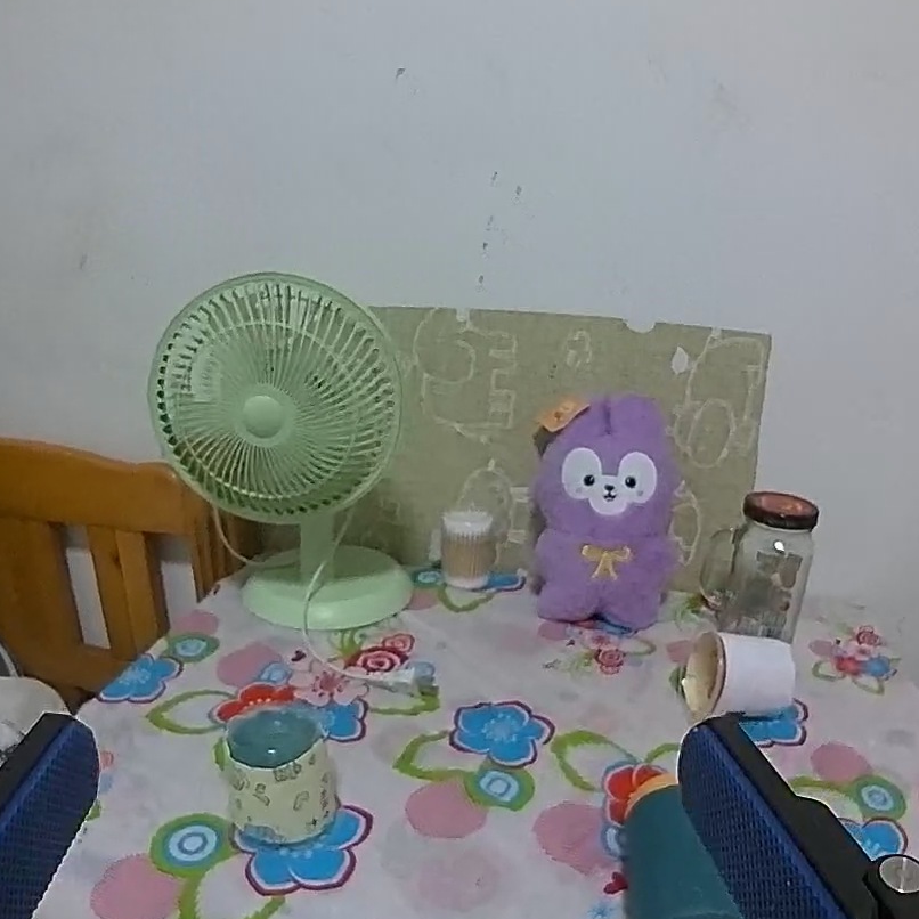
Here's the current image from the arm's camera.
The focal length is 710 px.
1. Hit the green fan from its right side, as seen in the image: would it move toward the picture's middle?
no
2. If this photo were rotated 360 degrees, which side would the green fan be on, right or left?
left
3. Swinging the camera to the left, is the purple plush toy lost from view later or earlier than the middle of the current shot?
earlier
